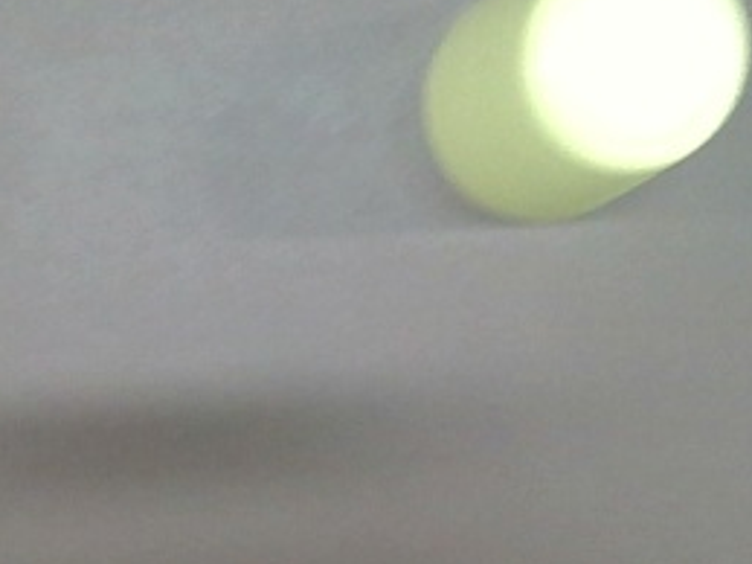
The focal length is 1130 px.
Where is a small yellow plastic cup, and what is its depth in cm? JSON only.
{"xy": [602, 68], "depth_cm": 27.8}
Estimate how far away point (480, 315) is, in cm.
36.9
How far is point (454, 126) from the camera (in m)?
0.338
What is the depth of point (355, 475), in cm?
37.5
